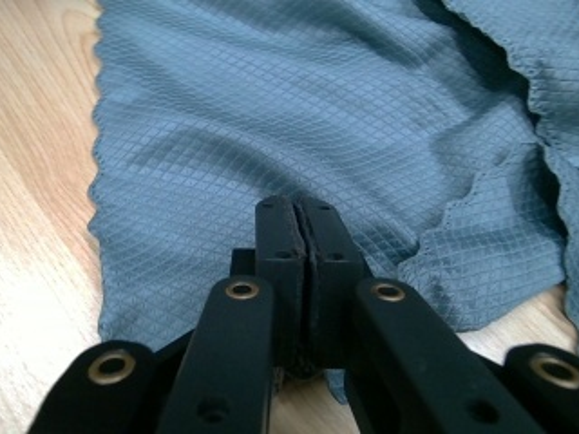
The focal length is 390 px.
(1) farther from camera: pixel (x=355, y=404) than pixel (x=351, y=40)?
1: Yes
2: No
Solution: 2
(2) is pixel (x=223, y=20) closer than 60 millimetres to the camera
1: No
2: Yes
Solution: 1
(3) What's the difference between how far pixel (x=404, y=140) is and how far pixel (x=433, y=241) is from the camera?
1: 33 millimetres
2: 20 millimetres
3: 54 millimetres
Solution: 1
